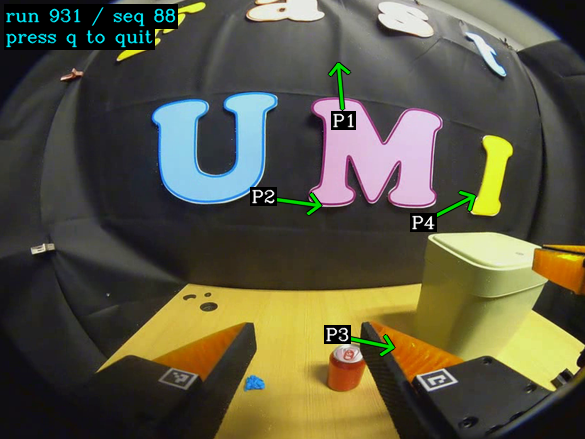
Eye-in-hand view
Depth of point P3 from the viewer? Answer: It's roughly 101 mm from the lens.
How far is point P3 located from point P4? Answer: Close to 654 mm.
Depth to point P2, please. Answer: I'd estimate 569 mm.
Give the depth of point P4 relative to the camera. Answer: Its depth is about 515 mm.
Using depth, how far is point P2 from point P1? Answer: Close to 451 mm.
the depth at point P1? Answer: Roughly 468 mm.
